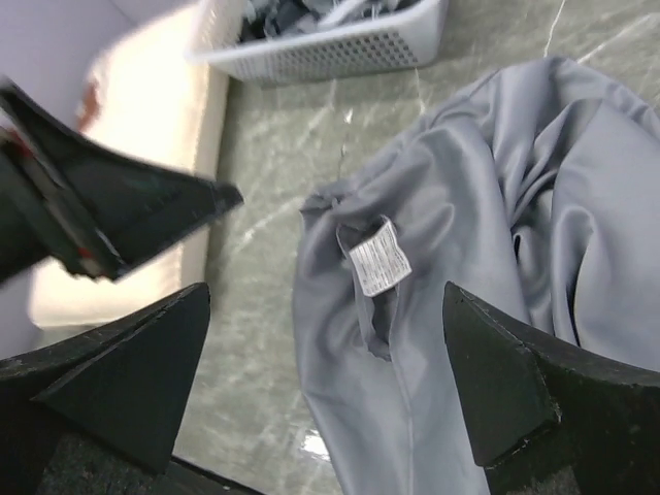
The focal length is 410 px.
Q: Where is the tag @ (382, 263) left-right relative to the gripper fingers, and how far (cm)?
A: Right 4cm
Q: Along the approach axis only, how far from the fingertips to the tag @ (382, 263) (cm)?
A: 14cm
